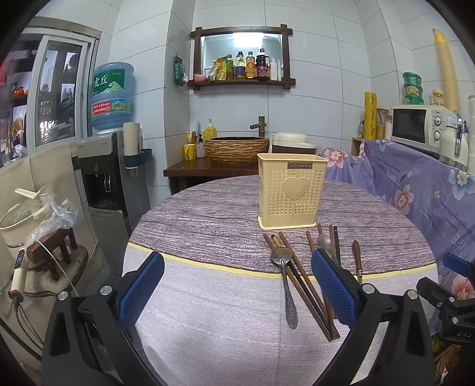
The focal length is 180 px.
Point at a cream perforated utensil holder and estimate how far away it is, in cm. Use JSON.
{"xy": [291, 193], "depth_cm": 35.5}
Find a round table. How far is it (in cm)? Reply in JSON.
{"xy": [207, 297], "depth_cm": 22.6}
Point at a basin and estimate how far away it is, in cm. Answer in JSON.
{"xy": [237, 148], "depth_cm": 89.9}
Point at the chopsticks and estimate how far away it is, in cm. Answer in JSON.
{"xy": [308, 285], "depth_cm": 23.6}
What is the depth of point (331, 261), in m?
0.087
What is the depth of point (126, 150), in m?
0.758
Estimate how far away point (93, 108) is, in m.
0.642
